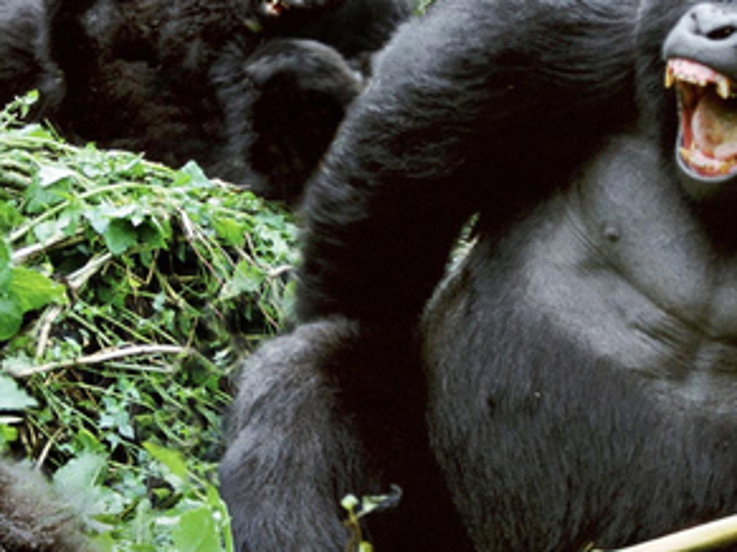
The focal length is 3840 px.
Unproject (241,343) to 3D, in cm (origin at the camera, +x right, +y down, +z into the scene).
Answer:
(-28, 15, 856)

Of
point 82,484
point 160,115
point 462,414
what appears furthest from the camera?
point 160,115

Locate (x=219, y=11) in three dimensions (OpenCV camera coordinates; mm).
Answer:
(-418, -741, 10745)

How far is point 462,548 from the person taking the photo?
294 inches

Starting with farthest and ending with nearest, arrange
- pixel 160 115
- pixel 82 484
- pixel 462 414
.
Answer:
pixel 160 115, pixel 462 414, pixel 82 484

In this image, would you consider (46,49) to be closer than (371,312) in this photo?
No

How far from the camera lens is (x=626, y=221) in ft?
23.2

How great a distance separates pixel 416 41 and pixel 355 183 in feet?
0.96

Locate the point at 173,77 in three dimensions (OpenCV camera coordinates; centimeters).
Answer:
(-54, -55, 1071)

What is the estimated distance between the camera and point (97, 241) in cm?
845

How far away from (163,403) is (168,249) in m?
0.66

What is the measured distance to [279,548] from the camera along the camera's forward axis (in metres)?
6.86

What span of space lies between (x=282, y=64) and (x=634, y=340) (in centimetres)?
341

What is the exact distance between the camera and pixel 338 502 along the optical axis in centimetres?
705

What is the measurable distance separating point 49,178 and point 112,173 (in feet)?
1.11

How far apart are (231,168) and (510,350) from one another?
333 cm

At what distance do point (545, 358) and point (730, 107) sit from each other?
670 mm

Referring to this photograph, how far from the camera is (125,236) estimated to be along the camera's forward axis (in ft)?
27.5

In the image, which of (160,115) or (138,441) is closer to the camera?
(138,441)

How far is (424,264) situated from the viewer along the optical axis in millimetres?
7423

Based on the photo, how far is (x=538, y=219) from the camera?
7303mm

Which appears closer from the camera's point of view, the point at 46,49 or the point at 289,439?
the point at 289,439

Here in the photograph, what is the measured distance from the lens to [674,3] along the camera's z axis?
6572 millimetres
